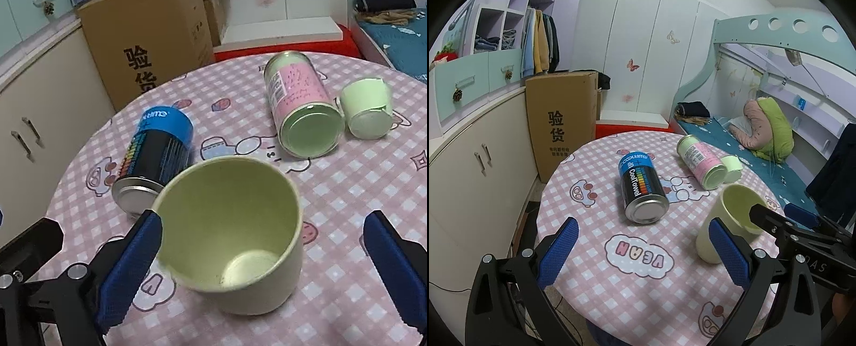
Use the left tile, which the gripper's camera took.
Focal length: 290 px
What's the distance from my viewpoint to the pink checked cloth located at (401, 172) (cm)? 24.5 centimetres.
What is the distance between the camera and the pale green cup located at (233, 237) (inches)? 8.1 inches.
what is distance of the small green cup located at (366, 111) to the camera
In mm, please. 254 millimetres.
